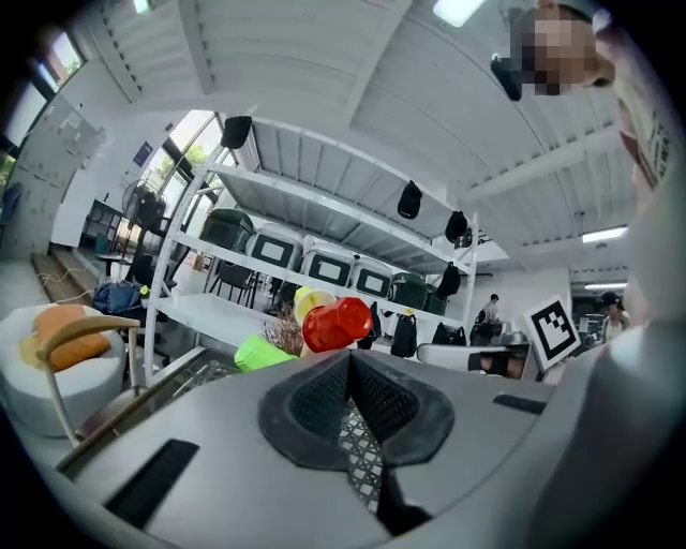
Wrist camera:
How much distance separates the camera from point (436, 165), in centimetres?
The depth is 171.8 centimetres.
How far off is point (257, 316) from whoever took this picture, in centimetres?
It's roughly 107.2 centimetres from the lens.
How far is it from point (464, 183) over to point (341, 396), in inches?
Straight line: 106.5 inches.
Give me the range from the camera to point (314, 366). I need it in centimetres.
About 8.3 centimetres.
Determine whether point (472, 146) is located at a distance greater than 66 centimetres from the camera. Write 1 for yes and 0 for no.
1
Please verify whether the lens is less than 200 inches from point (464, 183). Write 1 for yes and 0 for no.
1
